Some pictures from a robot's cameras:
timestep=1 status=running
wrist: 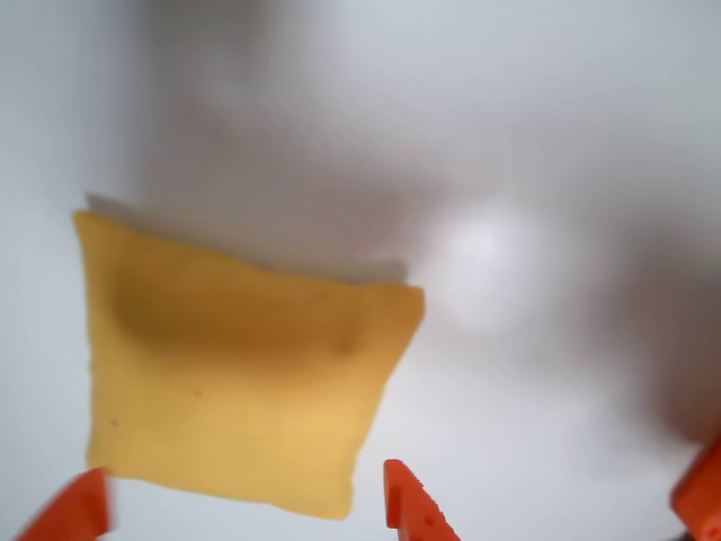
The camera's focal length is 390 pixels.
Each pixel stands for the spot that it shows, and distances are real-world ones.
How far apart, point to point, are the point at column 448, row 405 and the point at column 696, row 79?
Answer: Around 155 millimeters.
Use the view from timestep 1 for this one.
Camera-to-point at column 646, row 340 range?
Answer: Around 162 millimeters.
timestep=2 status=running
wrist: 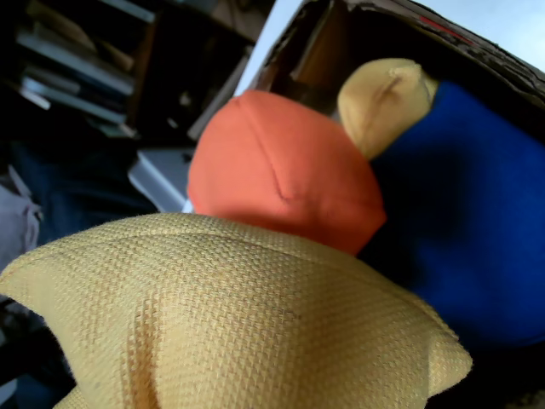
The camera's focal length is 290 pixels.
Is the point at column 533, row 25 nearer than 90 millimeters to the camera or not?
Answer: No.
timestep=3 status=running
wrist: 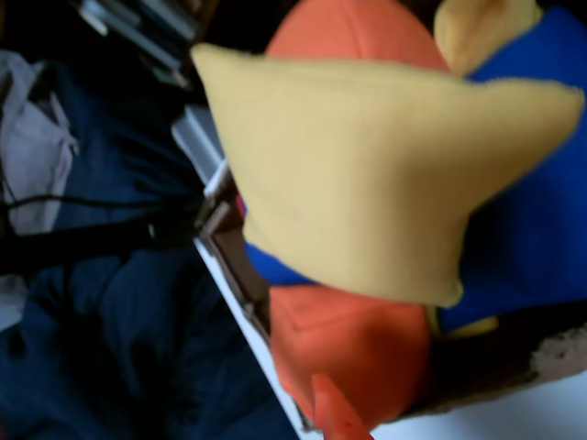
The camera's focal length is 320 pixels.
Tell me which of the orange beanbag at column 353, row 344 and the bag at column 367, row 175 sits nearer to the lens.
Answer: The bag.
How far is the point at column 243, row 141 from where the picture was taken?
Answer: Around 99 millimeters.
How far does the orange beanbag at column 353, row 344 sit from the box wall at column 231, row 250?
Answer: Around 105 millimeters.
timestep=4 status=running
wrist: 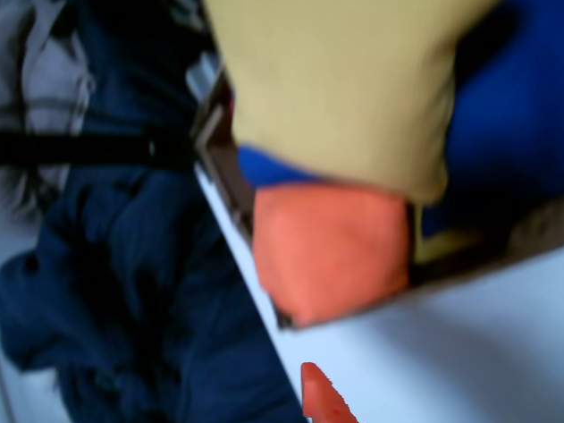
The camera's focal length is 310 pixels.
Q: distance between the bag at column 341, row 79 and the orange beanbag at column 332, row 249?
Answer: Around 61 millimeters.
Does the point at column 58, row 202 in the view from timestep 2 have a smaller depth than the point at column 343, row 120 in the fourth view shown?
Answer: No.
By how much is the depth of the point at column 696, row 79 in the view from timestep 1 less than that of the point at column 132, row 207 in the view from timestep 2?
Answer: 389 millimeters.
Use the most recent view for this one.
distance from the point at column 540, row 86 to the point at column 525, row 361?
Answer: Around 128 millimeters.
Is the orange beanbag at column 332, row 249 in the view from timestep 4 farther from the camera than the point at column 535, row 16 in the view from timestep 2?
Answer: No.
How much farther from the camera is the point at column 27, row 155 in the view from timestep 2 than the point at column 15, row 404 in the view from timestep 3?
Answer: 84 millimeters.
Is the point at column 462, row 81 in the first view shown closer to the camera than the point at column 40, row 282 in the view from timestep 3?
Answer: Yes.
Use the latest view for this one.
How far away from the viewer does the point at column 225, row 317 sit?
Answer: Around 366 millimeters.
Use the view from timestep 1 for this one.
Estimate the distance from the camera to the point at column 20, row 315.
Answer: Around 161 millimeters.
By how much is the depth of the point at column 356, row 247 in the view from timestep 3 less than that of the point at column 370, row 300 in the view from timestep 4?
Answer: 26 millimeters.
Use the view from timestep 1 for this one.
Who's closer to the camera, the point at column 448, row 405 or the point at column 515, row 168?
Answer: The point at column 515, row 168.
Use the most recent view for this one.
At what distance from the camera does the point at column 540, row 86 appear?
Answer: Around 85 millimeters.
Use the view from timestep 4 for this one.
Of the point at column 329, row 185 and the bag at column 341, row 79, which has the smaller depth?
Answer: The bag at column 341, row 79.
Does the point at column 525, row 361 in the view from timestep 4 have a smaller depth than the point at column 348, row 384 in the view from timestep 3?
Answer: No.
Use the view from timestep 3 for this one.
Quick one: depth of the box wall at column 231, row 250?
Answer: Around 202 millimeters.
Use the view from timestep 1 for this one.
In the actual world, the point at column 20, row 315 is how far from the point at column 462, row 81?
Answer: Around 194 millimeters.
